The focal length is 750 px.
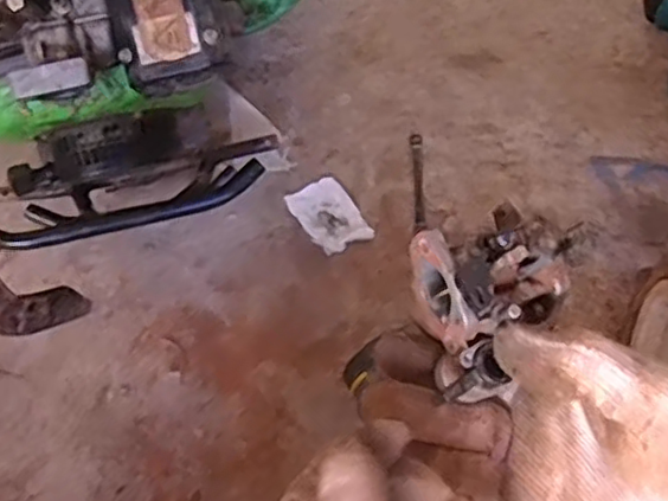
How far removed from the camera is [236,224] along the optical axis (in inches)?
43.50

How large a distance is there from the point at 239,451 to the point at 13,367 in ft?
1.06

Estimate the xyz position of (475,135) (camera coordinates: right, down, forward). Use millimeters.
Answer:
(223, -181, 1180)

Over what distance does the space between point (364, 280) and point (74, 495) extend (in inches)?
17.41

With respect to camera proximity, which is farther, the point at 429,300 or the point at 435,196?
the point at 435,196

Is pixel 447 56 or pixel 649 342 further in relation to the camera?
pixel 447 56

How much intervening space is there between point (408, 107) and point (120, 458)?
0.69m

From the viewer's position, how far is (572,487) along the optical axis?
32.1cm

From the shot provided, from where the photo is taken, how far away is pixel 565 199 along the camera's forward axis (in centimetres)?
109.3

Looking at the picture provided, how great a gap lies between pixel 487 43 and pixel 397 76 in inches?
7.11

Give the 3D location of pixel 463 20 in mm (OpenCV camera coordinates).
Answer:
(232, -411, 1339)

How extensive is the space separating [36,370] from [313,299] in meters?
0.37

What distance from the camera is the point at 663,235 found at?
1.06 meters

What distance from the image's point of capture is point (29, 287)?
1.03 meters

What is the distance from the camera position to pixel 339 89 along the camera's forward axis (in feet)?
4.11

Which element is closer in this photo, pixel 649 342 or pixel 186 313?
pixel 649 342

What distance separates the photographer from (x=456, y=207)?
1.08 metres

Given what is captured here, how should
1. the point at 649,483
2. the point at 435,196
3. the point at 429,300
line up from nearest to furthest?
the point at 649,483 < the point at 429,300 < the point at 435,196

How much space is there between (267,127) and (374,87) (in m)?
0.20

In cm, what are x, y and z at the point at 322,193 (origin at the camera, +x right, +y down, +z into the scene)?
(-1.6, -8.4, 111.0)

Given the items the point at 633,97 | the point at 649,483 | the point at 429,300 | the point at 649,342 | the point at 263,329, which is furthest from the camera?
the point at 633,97

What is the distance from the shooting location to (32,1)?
70.4 cm

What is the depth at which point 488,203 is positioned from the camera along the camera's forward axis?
1075 millimetres
